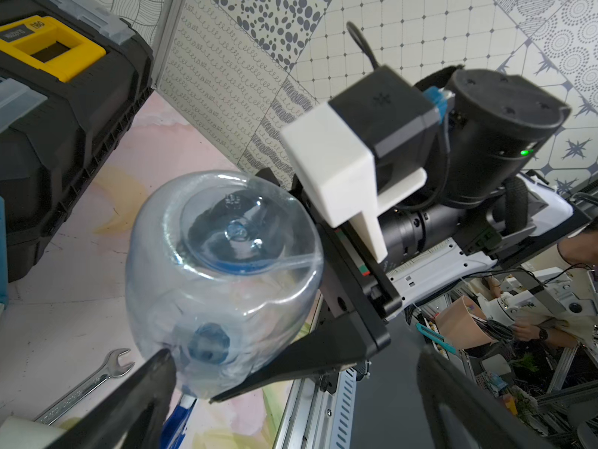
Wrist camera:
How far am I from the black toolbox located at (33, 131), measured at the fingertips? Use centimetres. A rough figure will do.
30 cm.
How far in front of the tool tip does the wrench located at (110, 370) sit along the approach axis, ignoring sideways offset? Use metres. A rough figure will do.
0.13 m.
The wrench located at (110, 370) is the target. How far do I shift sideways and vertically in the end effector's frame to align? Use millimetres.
Left 219 mm, then down 196 mm.
